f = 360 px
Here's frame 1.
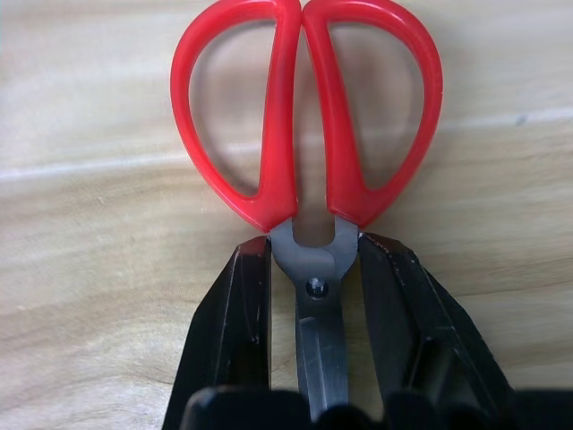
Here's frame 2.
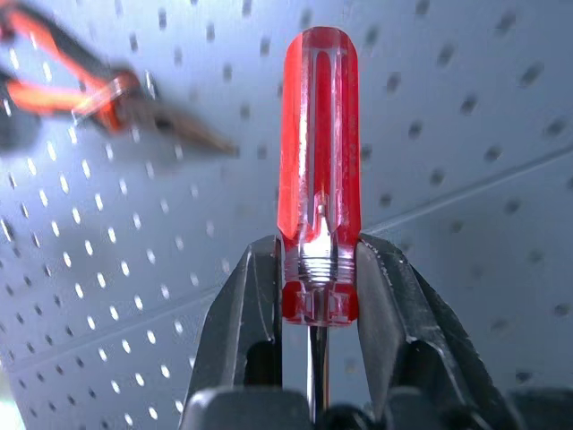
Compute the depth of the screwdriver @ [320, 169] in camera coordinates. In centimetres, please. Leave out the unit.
10.3
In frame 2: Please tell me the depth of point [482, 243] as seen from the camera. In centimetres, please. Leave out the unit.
15.6
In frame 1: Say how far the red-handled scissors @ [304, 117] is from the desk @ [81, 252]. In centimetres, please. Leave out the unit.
8.6
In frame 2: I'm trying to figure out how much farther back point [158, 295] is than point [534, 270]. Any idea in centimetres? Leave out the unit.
7.1
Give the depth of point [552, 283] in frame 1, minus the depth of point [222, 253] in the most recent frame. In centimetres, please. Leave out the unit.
-9.3
